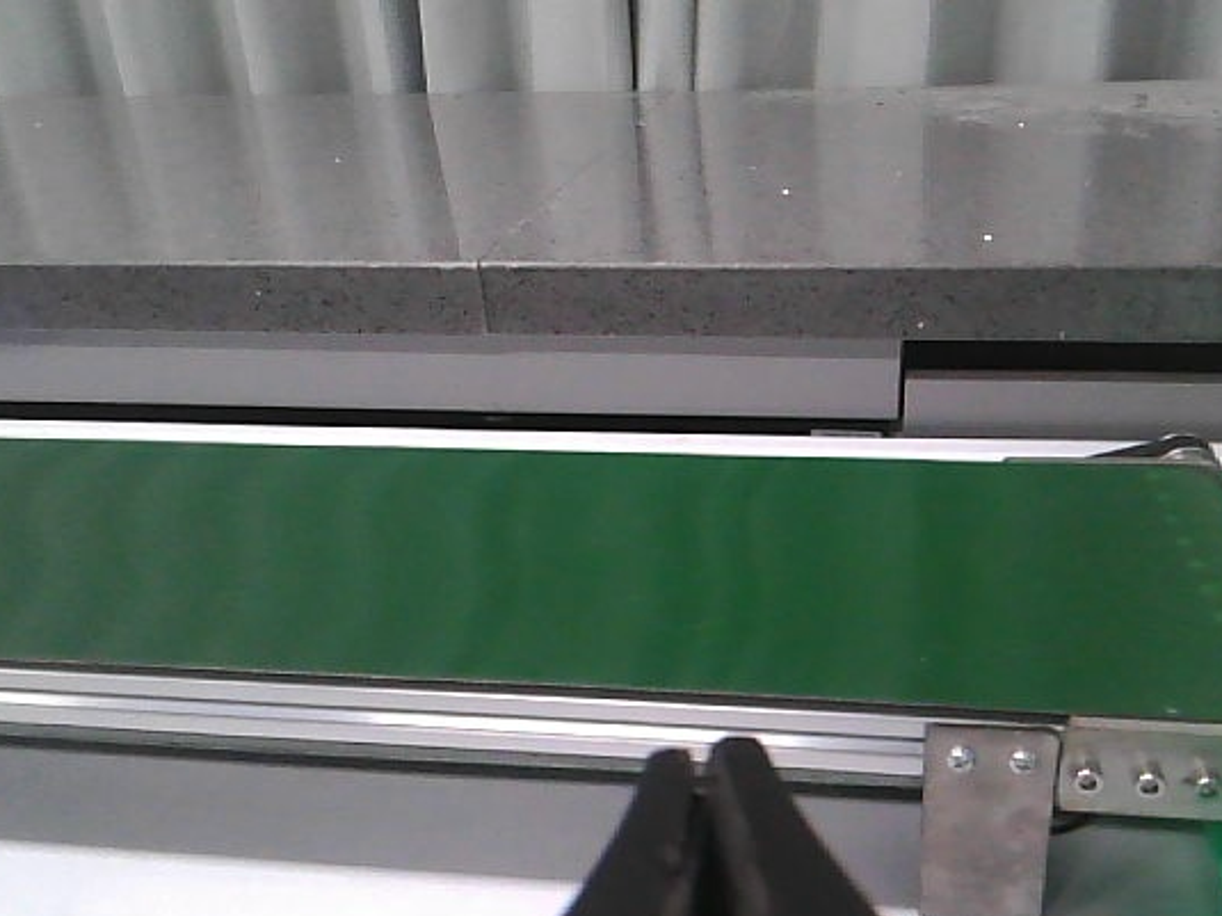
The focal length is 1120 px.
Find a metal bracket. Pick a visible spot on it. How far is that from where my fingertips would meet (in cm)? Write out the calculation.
Where the fingertips would meet: pixel (722, 830), depth ≈ 11.7 cm
Metal bracket: pixel (990, 821), depth ≈ 29.9 cm
Ahead = object depth - fingertip depth = 29.9 - 11.7 = 18.2 cm
Right of the fingertips ≈ 7.5 cm
Down from the fingertips ≈ 4.7 cm
Total distance = √(ahead² + right² + down²) = √(18.2² + 7.5² + 4.7²) = 20.2 cm
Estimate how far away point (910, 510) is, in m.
0.384
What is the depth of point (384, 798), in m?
0.371
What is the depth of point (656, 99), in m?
1.080
